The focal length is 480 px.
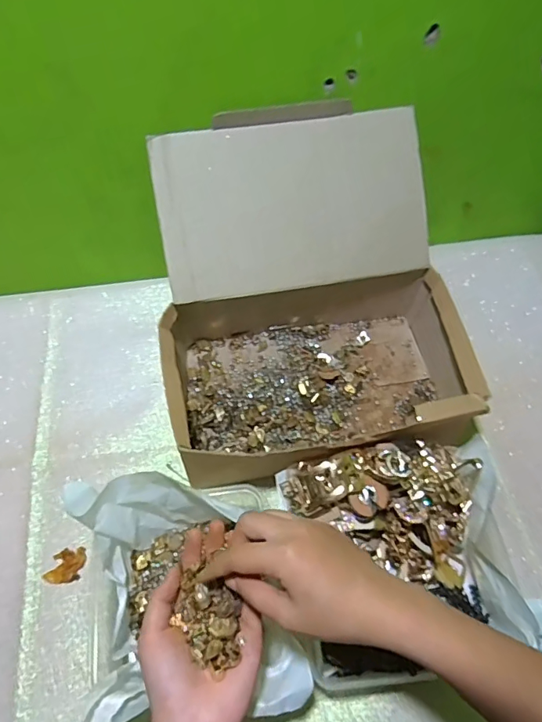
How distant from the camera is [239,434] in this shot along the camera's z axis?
0.558m

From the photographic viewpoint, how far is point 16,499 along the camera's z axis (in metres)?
0.534

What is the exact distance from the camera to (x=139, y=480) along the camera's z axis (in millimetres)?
438

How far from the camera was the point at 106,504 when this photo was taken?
44.0 cm

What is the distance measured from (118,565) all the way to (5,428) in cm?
24.3

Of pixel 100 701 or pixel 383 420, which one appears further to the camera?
pixel 383 420

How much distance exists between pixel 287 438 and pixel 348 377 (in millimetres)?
124

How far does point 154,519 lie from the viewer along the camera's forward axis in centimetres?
48.3

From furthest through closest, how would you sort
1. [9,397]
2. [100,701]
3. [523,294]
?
[523,294] → [9,397] → [100,701]

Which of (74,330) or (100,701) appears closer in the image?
(100,701)

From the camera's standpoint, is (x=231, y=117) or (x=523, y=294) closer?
(x=231, y=117)

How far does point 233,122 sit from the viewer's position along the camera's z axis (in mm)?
543

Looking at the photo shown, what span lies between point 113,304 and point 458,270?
0.508 meters

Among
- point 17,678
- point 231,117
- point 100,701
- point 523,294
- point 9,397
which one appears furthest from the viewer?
point 523,294

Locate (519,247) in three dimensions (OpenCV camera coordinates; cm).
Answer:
(37.7, -17.3, 72.6)

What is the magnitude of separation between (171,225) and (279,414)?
0.828ft

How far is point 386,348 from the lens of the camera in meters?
0.647

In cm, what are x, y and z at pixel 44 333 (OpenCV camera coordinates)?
(-31.0, -3.7, 65.6)

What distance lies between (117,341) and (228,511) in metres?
0.324

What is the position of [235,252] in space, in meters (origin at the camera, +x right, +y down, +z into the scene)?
(-0.044, -0.133, 0.586)

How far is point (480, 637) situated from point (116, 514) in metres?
0.317

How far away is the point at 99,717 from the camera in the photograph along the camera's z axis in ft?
1.196

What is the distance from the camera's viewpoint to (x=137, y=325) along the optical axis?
0.668m
